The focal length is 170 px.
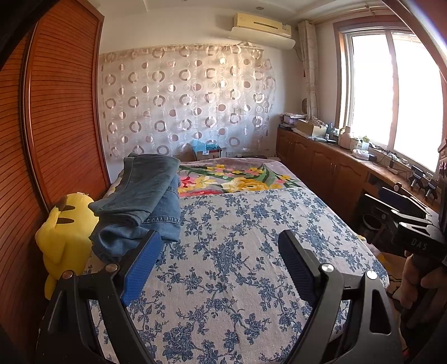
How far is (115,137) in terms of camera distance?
1905 millimetres

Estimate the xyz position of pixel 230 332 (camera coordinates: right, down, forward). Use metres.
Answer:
(0.018, 0.216, 0.195)

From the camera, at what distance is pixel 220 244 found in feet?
1.193

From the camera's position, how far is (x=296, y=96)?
210.9 centimetres

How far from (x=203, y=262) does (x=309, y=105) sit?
2348 mm

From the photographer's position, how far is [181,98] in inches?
74.05

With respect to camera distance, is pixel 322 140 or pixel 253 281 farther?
pixel 322 140

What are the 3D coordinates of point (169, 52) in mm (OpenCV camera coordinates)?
(-603, -1665, 1563)

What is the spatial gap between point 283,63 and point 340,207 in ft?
6.602

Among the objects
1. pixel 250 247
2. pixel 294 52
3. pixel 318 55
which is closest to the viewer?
pixel 250 247

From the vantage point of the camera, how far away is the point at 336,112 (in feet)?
5.289

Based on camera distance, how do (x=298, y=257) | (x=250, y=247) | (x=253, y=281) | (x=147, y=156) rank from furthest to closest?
(x=147, y=156) > (x=250, y=247) > (x=253, y=281) > (x=298, y=257)

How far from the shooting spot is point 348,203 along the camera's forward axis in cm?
126.3

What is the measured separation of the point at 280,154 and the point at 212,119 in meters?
1.056

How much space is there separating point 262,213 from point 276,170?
1.113 meters

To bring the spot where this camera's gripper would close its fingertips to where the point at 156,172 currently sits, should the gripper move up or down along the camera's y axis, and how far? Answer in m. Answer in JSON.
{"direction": "up", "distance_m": 0.074}

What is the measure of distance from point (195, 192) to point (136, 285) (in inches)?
40.57

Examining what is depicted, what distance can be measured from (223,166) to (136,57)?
178.1 cm

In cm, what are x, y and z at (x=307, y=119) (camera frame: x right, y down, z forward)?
(117.3, -93.2, 196.8)

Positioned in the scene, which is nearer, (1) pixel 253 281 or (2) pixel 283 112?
(1) pixel 253 281

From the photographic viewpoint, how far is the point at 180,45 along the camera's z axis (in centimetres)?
154.9

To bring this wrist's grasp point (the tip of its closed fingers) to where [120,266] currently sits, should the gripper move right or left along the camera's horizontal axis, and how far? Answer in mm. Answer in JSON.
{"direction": "left", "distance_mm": 49}

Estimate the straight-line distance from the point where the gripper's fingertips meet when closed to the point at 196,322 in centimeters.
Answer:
19.3

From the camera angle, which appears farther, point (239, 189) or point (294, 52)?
point (294, 52)

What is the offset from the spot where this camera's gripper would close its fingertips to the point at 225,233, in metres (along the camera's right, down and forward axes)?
(0.014, 0.068, 0.260)

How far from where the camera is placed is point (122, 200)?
0.303m

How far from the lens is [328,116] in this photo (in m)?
1.746
